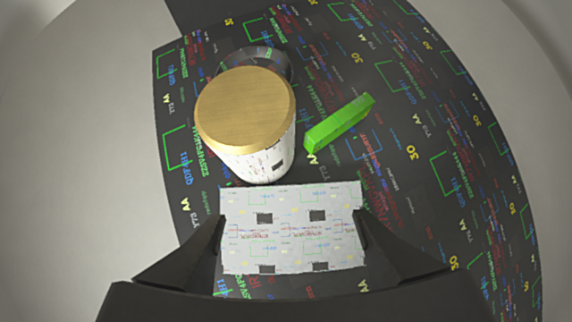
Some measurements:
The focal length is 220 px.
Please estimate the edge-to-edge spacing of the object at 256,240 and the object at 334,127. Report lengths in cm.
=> 3.6
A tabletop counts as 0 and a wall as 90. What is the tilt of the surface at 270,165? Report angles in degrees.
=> 90
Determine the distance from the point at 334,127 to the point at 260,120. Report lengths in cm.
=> 10.1
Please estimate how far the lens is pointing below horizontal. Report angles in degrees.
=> 73
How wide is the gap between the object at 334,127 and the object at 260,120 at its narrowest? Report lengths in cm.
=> 1.1
